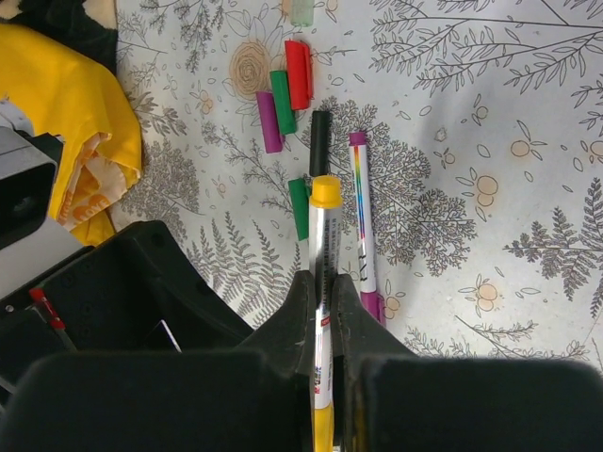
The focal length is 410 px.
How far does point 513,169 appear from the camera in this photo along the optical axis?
7.83 inches

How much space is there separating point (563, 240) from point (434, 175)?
73mm

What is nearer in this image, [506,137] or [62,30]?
[506,137]

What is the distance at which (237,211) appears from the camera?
0.326 meters

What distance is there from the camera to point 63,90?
35.1 centimetres

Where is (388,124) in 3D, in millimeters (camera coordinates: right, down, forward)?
(51, -59, 234)

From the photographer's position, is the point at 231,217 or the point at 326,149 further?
the point at 231,217

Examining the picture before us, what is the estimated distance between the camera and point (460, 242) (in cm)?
22.4

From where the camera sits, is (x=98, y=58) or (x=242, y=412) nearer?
(x=242, y=412)

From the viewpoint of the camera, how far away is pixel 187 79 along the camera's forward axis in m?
0.328

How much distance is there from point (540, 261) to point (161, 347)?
0.200m

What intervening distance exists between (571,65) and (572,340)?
0.135 meters

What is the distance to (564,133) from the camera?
18.2 cm

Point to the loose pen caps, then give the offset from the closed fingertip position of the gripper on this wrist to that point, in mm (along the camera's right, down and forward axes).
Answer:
(284, 98), offset (-20, -102, 115)

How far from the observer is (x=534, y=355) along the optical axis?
216 millimetres

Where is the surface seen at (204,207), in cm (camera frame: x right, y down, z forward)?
(-8.1, -1.5, 35.0)

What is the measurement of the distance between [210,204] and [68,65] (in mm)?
167

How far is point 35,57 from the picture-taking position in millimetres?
363
